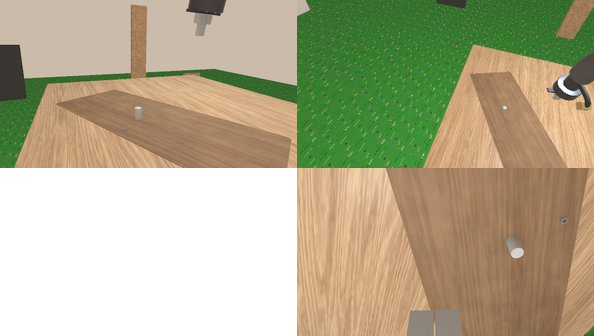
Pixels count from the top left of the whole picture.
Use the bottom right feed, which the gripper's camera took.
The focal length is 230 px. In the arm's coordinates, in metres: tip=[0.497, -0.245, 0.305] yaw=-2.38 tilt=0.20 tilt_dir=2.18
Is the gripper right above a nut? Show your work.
Nut: at (565, 221)
Going straight down, the gripper lands at: (439, 177)
Error right in the picture ≈ 0.184 m
Error up in the picture ≈ -0.061 m
Picture right, in the arm's axes = (cos(yaw), sin(yaw)) = (cos(-2.38), sin(-2.38)) = (-0.724, -0.690)
Picture up, in the arm's axes = (-sin(yaw), cos(yaw)) = (0.690, -0.724)
Move = error right * picture right + error up * picture up = 0.184 * (-0.724, -0.690) + (-0.061) * (0.690, -0.724) = (-0.175, -0.083) m
Goal = tip + move = (0.497, -0.245) + (-0.175, -0.083) = (0.322, -0.328) m
Distance to move = sqrt((-0.175)^2 + (-0.083)^2) = 0.194 m
Lined up (within 0.02 m)? 0.194 >= 0.02, so no
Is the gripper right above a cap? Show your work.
Cap: at (515, 247)
Going straight down, the gripper lands at: (439, 177)
Error right in the picture ≈ 0.110 m
Error up in the picture ≈ -0.089 m
Picture right, in the arm's axes = (cos(yaw), sin(yaw)) = (cos(-2.38), sin(-2.38)) = (-0.724, -0.690)
Picture up, in the arm's axes = (-sin(yaw), cos(yaw)) = (0.690, -0.724)
Move = error right * picture right + error up * picture up = 0.110 * (-0.724, -0.690) + (-0.089) * (0.690, -0.724) = (-0.141, -0.011) m
Goal = tip + move = (0.497, -0.245) + (-0.141, -0.011) = (0.356, -0.256) m
Distance to move = sqrt((-0.141)^2 + (-0.011)^2) = 0.141 m
Lined up (within 0.02 m)? 0.141 >= 0.02, so no
